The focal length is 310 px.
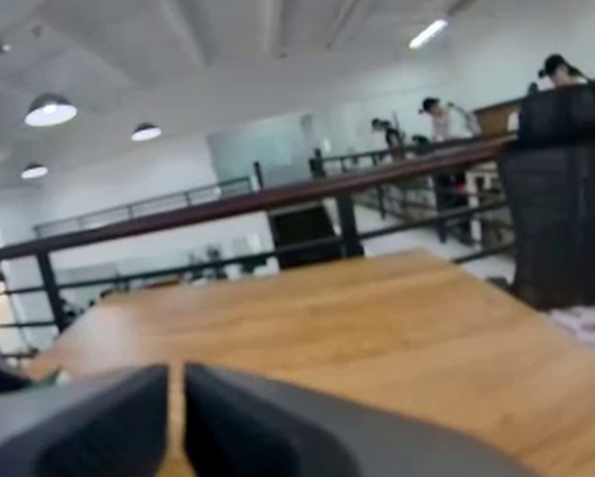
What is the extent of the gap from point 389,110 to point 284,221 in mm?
3325

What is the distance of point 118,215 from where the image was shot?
5.970m

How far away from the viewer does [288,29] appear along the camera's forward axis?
5.233 meters

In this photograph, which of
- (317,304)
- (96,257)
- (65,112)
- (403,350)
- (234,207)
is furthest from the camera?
(96,257)

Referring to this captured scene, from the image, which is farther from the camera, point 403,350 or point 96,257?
point 96,257

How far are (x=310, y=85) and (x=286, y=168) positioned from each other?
1.830 m

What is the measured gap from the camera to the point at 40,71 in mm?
3255

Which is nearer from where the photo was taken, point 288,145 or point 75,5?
point 75,5

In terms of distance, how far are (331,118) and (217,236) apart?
3420 mm

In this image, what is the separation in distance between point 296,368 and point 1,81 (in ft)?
17.934

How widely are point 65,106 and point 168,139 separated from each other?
148.97 inches

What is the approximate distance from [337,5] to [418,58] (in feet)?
8.333

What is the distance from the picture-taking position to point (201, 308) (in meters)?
0.740

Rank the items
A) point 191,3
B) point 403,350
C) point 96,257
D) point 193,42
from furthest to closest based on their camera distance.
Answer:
1. point 96,257
2. point 193,42
3. point 191,3
4. point 403,350

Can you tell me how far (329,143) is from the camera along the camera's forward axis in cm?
656.7

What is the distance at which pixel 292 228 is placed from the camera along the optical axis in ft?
18.587

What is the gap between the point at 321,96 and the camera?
635.2 centimetres

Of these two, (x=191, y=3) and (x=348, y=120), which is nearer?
(x=191, y=3)

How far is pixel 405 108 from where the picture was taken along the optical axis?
6546mm

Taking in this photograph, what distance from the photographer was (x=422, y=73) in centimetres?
644.2

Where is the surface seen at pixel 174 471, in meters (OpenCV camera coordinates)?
(-0.119, 0.276, 0.301)

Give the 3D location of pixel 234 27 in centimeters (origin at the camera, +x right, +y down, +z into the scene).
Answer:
(-85.7, -364.9, 468.9)

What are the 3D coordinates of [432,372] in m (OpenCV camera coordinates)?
(0.200, 0.187, 0.449)
